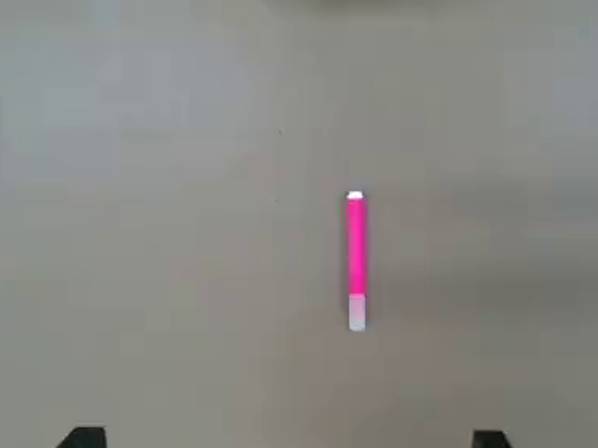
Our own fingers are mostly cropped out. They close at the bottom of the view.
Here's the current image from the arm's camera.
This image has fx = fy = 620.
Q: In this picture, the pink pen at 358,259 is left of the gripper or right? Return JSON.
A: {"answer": "right"}
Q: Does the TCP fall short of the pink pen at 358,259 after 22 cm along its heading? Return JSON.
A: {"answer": true}
